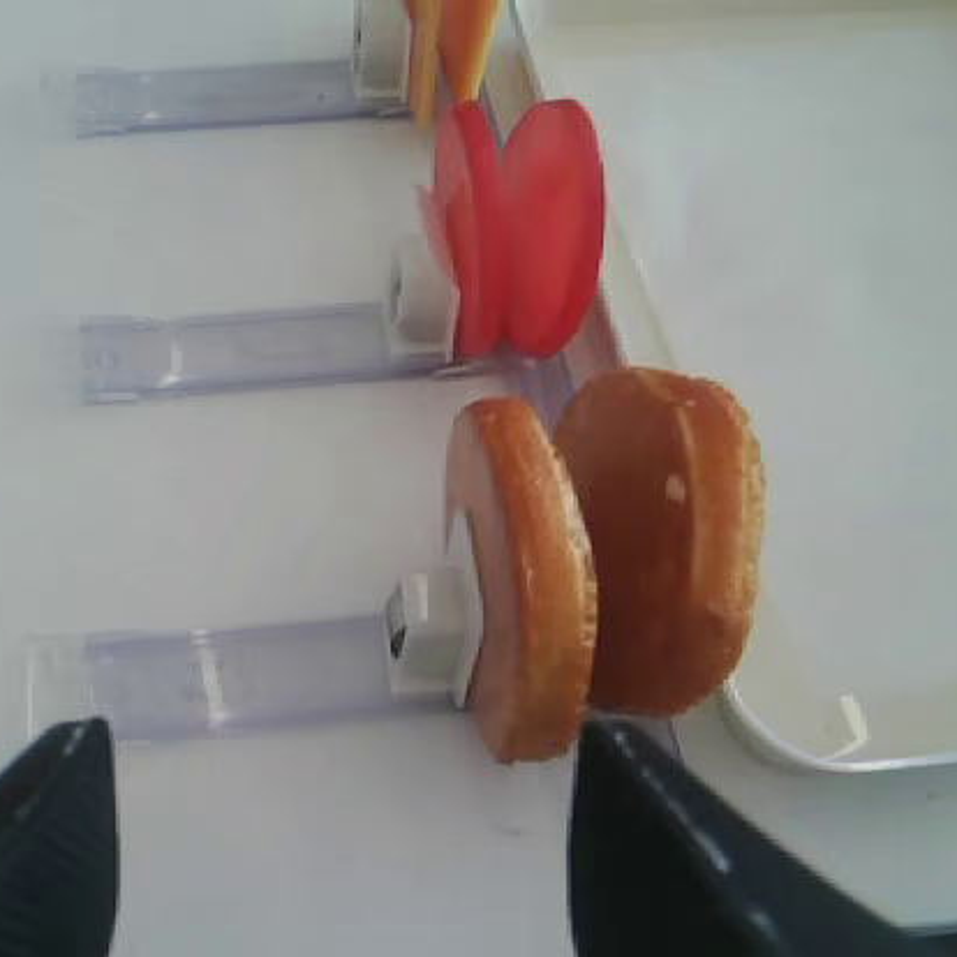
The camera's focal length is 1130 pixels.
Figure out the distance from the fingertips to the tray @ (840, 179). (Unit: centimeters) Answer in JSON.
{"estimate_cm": 42.3}

